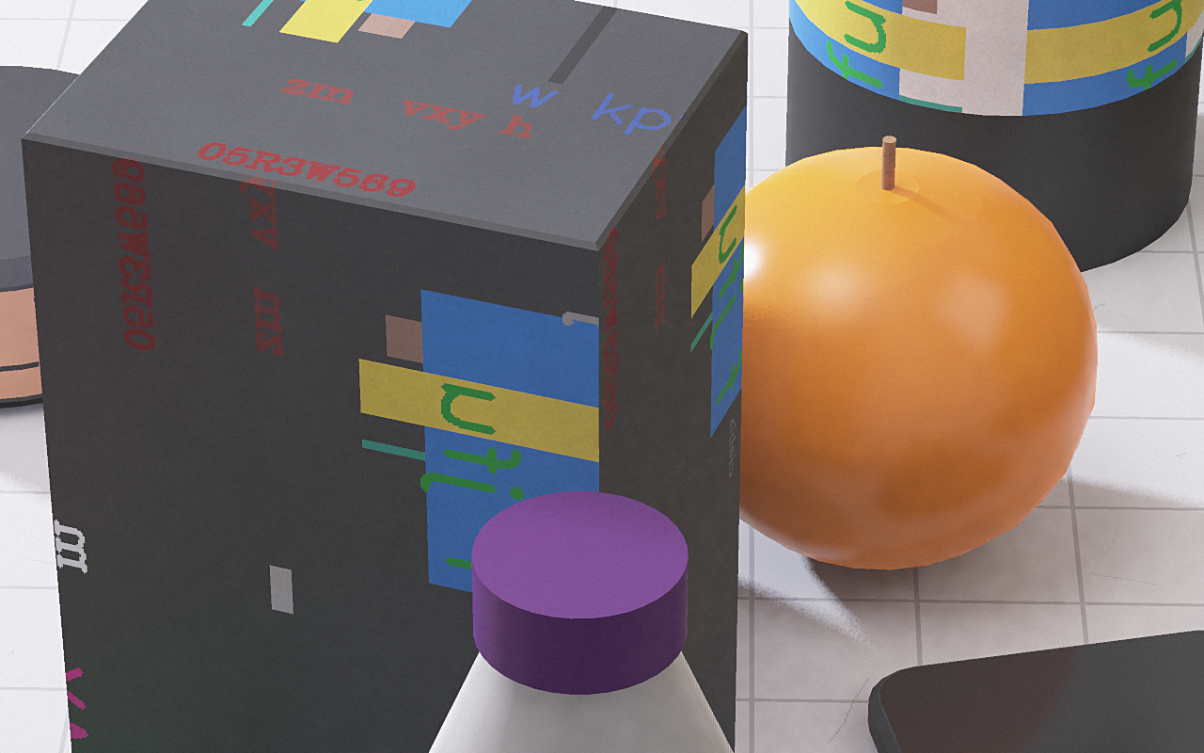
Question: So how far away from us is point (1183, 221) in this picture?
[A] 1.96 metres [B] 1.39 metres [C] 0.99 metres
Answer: [C] 0.99 metres

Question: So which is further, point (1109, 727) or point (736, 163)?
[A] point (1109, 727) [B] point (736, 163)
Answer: [A] point (1109, 727)

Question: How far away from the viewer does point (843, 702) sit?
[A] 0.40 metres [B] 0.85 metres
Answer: [B] 0.85 metres

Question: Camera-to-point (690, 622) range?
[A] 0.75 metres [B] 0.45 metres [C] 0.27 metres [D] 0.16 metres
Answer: [A] 0.75 metres

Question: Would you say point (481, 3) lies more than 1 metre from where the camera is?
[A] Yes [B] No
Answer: [B] No

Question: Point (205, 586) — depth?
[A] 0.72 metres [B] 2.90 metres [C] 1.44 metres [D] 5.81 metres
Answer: [A] 0.72 metres

